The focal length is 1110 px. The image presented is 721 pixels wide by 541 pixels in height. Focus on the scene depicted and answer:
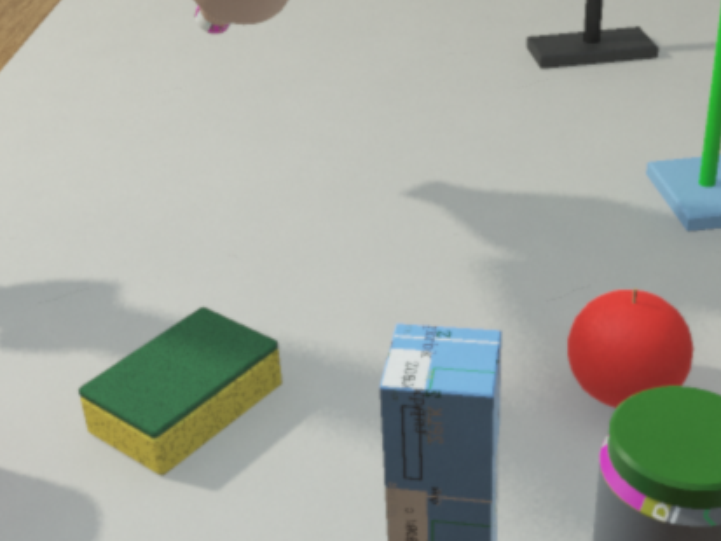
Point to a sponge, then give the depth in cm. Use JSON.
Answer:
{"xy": [180, 388], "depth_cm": 68.7}

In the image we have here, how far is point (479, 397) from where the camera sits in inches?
16.20

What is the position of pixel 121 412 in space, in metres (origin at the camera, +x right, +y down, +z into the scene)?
(-0.144, 0.086, 0.670)

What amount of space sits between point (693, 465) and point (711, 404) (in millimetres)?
44

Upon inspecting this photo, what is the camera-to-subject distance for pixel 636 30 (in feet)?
3.942

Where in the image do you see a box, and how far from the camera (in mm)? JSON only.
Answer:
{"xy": [442, 493], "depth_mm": 441}

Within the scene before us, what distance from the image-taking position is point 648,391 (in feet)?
1.731

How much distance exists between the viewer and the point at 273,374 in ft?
2.392

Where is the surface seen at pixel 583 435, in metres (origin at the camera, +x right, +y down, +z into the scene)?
(0.138, 0.102, 0.687)

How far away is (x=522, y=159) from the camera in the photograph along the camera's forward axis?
99.5cm

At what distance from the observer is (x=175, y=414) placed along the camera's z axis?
667 millimetres

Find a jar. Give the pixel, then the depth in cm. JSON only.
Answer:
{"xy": [676, 526], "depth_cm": 48.4}

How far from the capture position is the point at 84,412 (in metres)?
0.699

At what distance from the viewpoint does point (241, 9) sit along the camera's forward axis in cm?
79.4
